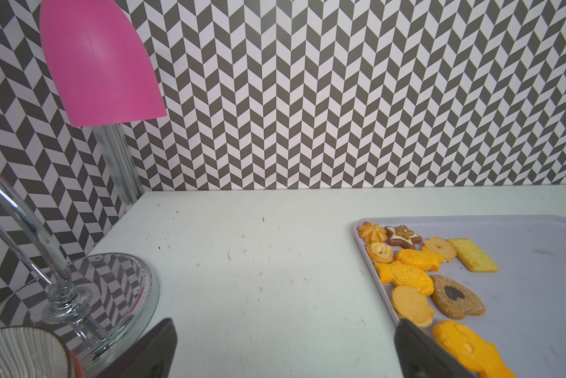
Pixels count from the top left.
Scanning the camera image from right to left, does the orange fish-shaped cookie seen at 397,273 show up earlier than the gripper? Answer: Yes.
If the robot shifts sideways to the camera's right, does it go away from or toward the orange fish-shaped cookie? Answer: Toward.
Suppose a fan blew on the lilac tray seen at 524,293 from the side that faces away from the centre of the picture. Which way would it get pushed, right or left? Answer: Left.
